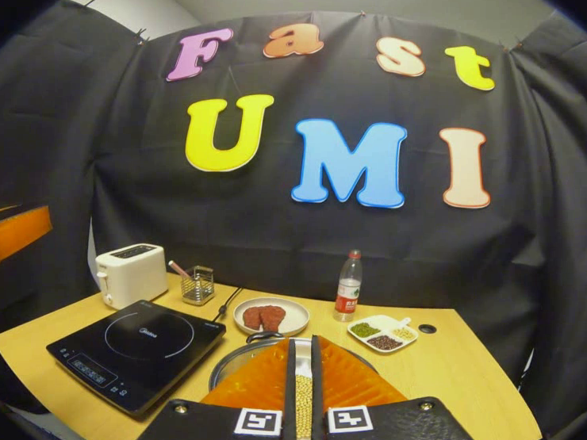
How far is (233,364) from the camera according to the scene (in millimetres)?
360

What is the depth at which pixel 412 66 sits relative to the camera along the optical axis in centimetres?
68.4

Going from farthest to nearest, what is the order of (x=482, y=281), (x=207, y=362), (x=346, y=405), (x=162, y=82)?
(x=162, y=82), (x=482, y=281), (x=207, y=362), (x=346, y=405)

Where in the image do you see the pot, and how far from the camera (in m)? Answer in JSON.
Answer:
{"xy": [239, 358], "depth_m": 0.376}

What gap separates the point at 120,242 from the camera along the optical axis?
84.1 centimetres

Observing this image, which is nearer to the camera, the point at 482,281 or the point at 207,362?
the point at 207,362

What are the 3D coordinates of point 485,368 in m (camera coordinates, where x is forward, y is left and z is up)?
(0.352, -0.436, -0.371)

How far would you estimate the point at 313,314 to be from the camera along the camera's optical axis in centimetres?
70.0

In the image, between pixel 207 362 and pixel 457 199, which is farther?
pixel 457 199

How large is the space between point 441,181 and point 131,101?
1213mm

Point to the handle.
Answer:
(263, 335)

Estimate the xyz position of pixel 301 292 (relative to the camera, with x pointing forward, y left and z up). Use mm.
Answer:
(817, -25, -273)

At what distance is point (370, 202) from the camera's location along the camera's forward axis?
75.1cm

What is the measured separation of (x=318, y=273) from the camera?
0.801 m

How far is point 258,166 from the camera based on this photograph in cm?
81.7

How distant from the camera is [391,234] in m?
0.742

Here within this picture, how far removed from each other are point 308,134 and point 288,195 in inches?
9.26

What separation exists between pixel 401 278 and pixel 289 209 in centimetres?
43.9

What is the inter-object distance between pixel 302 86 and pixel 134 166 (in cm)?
70.8
